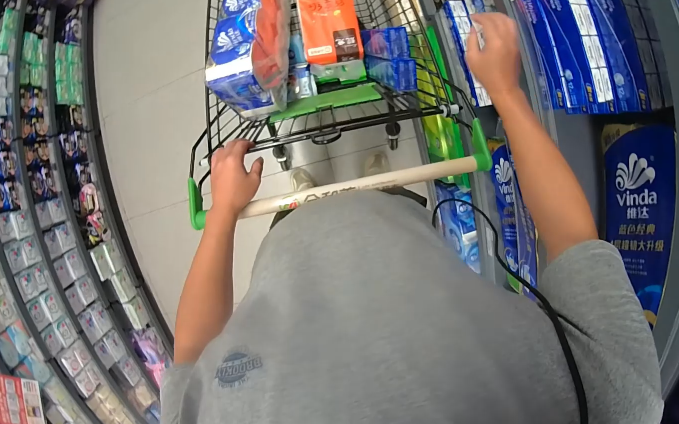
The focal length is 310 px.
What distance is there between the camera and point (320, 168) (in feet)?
4.797

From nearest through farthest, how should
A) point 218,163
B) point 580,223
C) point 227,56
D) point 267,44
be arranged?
point 580,223 < point 218,163 < point 227,56 < point 267,44

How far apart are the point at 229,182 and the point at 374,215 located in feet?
0.787

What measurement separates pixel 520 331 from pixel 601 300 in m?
0.091

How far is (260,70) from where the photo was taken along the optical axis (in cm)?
57.8

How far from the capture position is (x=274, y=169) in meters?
1.443

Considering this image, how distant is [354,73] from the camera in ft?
2.891

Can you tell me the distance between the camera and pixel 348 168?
143.9 centimetres

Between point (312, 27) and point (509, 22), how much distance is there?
23.53 inches

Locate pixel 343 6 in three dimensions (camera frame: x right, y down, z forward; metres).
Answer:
(0.006, -0.589, 0.748)

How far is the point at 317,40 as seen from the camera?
78.5cm

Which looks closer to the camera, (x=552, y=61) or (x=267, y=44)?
(x=552, y=61)

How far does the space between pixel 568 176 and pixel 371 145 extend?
1.141 meters

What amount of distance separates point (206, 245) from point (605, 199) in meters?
0.803

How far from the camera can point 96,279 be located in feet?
3.817

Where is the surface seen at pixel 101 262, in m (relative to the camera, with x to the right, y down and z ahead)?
(-1.197, 0.267, 1.202)

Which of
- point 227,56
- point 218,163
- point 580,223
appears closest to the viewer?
point 580,223

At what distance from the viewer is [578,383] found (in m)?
0.135

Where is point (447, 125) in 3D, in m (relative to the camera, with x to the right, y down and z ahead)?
(0.386, -0.309, 1.030)

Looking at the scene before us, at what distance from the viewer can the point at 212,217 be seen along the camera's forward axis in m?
0.452

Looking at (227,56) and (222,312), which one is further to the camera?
(227,56)

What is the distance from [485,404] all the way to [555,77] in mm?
517

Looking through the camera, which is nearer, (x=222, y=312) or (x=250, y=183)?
(x=222, y=312)
